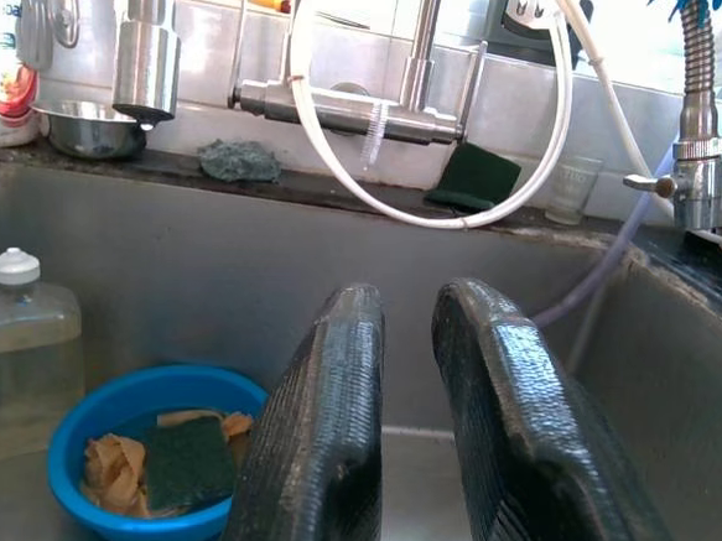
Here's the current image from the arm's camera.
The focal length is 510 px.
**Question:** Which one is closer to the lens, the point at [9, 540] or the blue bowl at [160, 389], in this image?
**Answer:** point at [9, 540]

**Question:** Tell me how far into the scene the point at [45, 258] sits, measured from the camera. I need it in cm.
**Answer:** 40.2

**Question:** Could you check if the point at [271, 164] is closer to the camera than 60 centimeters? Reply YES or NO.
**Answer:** YES

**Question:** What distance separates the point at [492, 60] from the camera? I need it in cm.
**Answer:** 42.6

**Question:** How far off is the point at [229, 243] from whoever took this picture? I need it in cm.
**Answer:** 40.7

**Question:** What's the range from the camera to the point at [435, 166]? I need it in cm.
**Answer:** 45.6

